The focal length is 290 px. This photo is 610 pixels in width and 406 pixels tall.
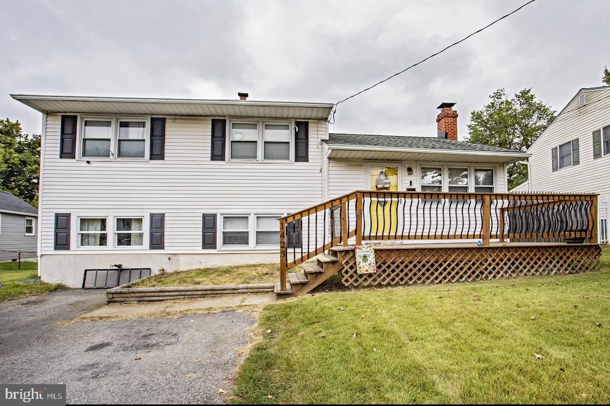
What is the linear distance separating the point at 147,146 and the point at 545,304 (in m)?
9.88

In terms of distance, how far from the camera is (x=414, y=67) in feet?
27.2

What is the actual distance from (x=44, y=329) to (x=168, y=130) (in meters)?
6.20

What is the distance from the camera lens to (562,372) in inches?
83.4

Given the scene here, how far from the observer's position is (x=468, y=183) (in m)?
9.01

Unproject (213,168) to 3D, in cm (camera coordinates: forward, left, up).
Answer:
(886, 283, 105)

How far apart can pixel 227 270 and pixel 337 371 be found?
6.17 meters

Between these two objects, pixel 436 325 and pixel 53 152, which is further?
pixel 53 152

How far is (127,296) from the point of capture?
5.71m

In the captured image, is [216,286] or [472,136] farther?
[472,136]

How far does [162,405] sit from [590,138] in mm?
17591

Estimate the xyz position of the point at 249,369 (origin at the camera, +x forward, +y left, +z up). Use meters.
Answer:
(2.55, 0.49, -1.47)

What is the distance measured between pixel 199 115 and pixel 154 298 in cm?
555

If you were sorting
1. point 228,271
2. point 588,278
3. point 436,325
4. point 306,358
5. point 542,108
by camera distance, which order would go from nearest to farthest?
point 306,358 → point 436,325 → point 588,278 → point 228,271 → point 542,108

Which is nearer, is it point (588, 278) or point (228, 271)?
point (588, 278)

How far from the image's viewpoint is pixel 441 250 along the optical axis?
5621mm

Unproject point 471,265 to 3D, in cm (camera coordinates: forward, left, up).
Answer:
(589, -342, -128)

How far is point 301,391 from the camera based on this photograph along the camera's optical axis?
210cm

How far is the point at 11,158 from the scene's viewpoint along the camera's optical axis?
24.1 meters

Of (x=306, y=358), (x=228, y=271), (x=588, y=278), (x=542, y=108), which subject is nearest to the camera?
(x=306, y=358)

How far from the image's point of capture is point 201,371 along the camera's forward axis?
2.62m

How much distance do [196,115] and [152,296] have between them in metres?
5.49

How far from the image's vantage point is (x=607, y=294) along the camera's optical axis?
400 cm
